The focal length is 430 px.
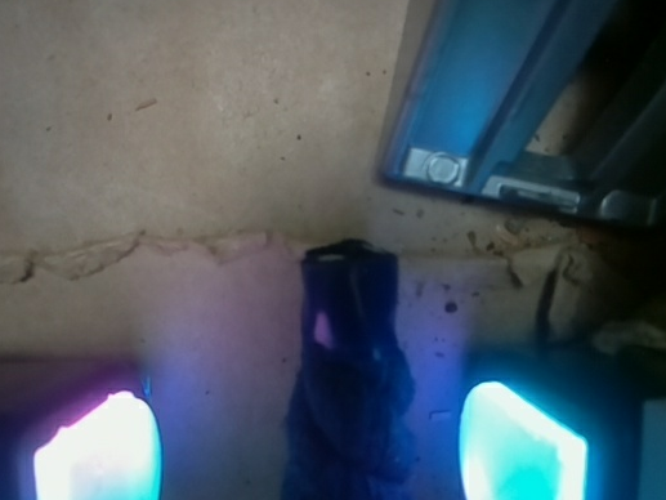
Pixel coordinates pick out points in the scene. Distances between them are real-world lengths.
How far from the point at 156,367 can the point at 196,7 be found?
63 mm

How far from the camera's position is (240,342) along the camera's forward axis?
2.89 inches

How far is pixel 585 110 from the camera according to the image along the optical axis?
0.074 m

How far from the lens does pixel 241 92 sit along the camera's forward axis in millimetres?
71

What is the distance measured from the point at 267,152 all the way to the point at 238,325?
1.19 inches

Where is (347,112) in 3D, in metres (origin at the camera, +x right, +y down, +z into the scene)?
(0.003, -0.024, 0.073)

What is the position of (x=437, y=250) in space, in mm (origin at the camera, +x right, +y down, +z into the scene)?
(18, 0, 74)

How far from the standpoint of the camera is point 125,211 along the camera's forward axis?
0.230 feet

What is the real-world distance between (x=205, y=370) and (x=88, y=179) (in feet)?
0.128

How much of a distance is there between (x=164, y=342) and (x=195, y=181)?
0.029 metres

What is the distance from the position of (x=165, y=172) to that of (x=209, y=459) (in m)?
0.051

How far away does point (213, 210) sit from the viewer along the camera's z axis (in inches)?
2.82

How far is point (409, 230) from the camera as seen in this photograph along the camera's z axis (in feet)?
0.243

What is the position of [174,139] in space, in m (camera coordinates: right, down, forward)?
(-0.027, -0.019, 0.070)

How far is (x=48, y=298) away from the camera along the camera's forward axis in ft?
0.228

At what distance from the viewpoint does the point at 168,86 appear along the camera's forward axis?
0.070 m

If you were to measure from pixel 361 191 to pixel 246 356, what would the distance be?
1.37 inches

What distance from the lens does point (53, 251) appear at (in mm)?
69
